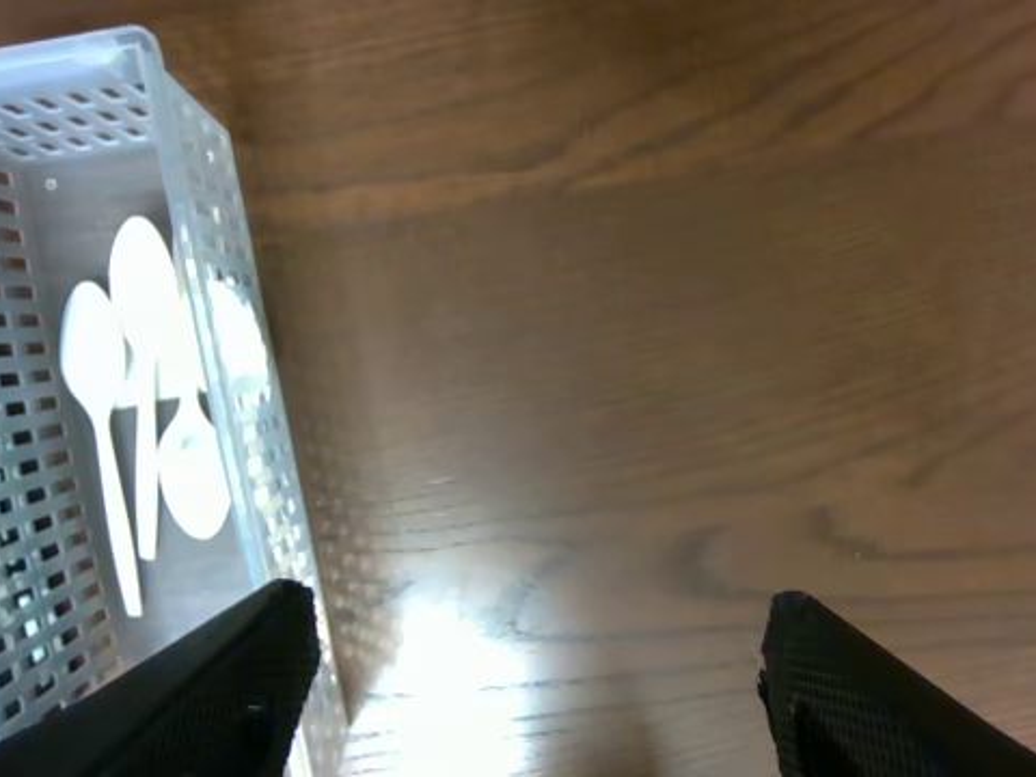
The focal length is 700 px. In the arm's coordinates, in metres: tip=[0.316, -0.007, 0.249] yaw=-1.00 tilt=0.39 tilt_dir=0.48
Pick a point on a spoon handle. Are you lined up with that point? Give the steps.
Spoon handle: at (113, 493)
Going straight down, the gripper lands at: (520, 433)
Error right in the picture ≈ -0.203 m
Error up in the picture ≈ -0.029 m
Picture right, in the arm's axes = (cos(yaw), sin(yaw)) = (cos(-1.00), sin(-1.00)) = (0.540, -0.841)
Picture up, in the arm's axes = (-sin(yaw), cos(yaw)) = (0.841, 0.540)
Move = error right × picture right + error up × picture up = -0.203 × (0.540, -0.841) + (-0.029) × (0.841, 0.540) = (-0.134, 0.155) m
New position = tip + move = (0.316, -0.007) + (-0.134, 0.155) = (0.182, 0.148) m
Distance to move = √((-0.134)² + 0.155²) = 0.205 m
Lined up (within 0.02 m)? 0.205 ≥ 0.02, so no
